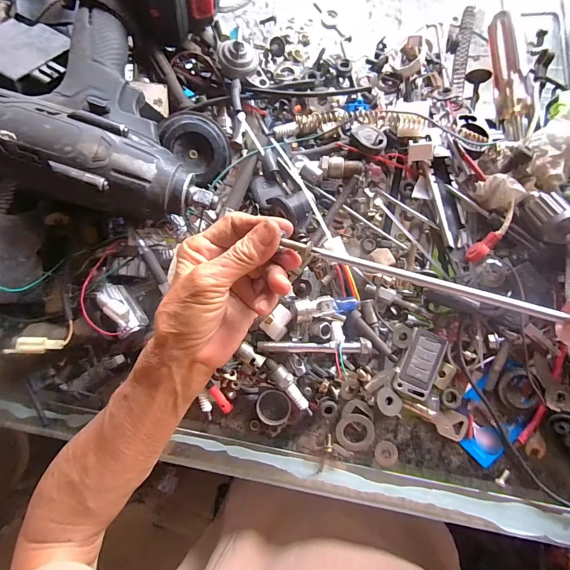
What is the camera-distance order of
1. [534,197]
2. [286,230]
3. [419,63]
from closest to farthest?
[286,230] → [534,197] → [419,63]

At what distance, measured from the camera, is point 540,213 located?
0.269 m

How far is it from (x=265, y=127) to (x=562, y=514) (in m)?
0.440

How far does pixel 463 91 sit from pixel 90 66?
0.329 meters

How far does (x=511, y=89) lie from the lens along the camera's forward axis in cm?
30.5

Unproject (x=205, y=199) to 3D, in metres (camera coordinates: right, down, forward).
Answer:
(-0.066, -0.070, 0.279)

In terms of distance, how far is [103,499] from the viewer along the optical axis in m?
0.266

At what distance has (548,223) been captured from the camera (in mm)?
264

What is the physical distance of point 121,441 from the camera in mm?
252

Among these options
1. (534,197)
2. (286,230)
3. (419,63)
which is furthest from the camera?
(419,63)

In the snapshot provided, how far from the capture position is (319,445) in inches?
11.77

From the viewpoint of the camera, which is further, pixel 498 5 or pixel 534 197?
pixel 498 5

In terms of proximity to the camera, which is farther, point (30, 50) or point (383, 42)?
point (383, 42)

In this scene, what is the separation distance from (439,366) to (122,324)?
10.61 inches

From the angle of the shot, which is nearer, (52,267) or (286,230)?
(286,230)

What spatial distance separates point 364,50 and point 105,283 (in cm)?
33.7

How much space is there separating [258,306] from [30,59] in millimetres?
293

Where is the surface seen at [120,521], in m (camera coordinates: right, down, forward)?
(-0.462, 0.663, 0.945)

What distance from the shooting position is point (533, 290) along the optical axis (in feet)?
0.920

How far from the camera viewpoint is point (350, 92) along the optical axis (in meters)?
0.326

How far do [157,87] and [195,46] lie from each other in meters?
0.076

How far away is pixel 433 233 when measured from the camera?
306 mm

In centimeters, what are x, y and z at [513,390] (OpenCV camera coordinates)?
(20.1, 9.3, 29.7)
